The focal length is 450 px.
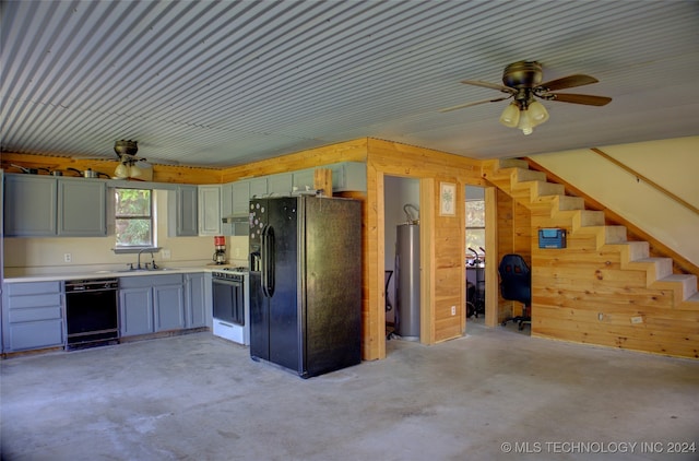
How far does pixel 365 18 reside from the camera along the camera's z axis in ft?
6.93

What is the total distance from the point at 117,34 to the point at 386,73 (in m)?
1.54

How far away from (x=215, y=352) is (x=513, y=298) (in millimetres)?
4052

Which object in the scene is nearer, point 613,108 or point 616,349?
point 613,108

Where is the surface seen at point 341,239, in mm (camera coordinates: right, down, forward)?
(-83, 94, 4488)

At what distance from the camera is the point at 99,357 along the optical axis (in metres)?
5.02

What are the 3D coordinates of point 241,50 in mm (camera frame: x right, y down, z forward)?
(-599, -1000, 2479)

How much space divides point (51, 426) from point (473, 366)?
12.0 ft

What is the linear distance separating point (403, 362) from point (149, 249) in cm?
401

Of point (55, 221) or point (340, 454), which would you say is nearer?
point (340, 454)

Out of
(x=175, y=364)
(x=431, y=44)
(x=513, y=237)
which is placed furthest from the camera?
(x=513, y=237)

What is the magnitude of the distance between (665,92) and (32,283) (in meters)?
6.43

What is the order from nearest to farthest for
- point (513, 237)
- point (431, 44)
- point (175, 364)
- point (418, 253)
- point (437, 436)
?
point (431, 44) < point (437, 436) < point (175, 364) < point (418, 253) < point (513, 237)

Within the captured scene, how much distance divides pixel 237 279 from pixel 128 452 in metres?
2.88

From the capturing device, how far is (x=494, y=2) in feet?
6.55

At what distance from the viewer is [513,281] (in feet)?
20.4

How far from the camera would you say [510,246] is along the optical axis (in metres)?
6.81

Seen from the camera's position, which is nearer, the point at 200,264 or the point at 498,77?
the point at 498,77

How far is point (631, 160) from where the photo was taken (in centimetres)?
564

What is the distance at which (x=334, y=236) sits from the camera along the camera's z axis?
4438 millimetres

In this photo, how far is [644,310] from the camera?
16.3ft

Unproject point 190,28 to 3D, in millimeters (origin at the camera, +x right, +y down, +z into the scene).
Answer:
(-789, -1001, 2213)

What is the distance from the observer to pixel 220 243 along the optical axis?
702 centimetres
